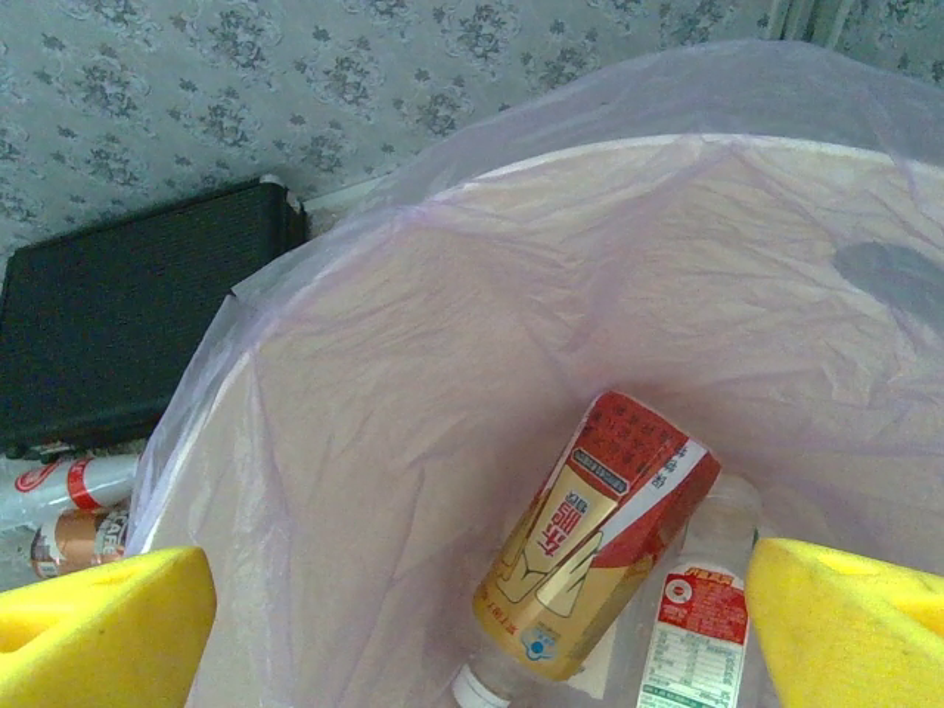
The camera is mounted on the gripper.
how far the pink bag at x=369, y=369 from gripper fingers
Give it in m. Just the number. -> 0.116
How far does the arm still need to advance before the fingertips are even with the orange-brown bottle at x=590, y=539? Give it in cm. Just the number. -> 14.5
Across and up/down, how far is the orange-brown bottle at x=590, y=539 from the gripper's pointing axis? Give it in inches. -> 2.2 to the right; 5.1 down
